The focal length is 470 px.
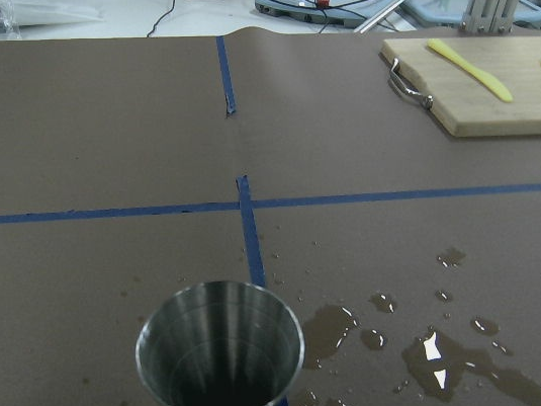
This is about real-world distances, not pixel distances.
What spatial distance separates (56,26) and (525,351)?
1.061m

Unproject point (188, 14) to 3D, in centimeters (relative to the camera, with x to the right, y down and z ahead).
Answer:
(-19.1, -43.7, 110.4)

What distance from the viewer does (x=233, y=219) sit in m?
0.357

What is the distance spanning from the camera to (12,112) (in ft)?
1.577

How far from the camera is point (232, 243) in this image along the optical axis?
1.100 ft

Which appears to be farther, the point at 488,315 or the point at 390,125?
the point at 390,125

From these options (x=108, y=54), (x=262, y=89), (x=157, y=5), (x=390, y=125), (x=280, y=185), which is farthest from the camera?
(x=157, y=5)

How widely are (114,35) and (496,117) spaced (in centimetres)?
79.2

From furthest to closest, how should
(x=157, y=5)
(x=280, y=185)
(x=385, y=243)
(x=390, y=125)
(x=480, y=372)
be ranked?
(x=157, y=5), (x=390, y=125), (x=280, y=185), (x=385, y=243), (x=480, y=372)

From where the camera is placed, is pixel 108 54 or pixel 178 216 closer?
pixel 178 216

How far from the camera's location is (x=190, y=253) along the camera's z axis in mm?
325

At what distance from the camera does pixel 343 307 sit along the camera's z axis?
0.292 m

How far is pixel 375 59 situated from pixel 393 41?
0.122 ft

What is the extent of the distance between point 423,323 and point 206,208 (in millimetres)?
178

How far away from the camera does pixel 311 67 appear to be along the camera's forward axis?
596 millimetres

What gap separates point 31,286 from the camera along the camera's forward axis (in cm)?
29.7

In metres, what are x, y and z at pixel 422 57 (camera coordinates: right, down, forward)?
(0.185, -0.178, 0.586)

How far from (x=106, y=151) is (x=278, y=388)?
33.9 cm

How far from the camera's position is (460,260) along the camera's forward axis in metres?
0.329

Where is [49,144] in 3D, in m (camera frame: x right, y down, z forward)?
(-0.206, -0.055, 0.434)

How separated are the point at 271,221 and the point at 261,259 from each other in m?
0.042

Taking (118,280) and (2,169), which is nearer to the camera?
(118,280)

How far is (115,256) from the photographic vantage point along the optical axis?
1.051 ft
